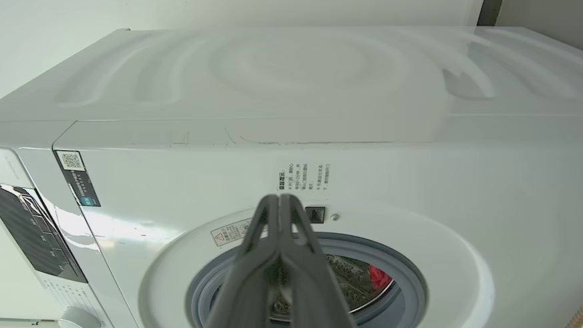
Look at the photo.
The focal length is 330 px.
Camera distance of the spot at (46, 107)? Round it. Say it as you would aloud.
Thirty-five centimetres.

Which is farther from the spot the photo was taken from, the spot at (277, 95) or the spot at (541, 161)?
The spot at (277, 95).

How much distance separates the camera from the spot at (457, 106)? Round it. Say it as you would aloud.
Thirty-seven centimetres.

How far is the spot at (277, 95) from the spot at (474, 180)? Round it. Say it as you would aloud.
Twenty-two centimetres.

what is distance of the spot at (191, 67) to the camera
Round it. Say it as you would aloud.
Forty-six centimetres.

what is distance between the spot at (457, 106) and the spot at (54, 129)
Round it. Say it as you would aloud.
Forty-one centimetres.

Measure how far the spot at (46, 107) and the spot at (541, 161) are from each other. Round it. Say it as you would aloud.
Fifty-one centimetres.

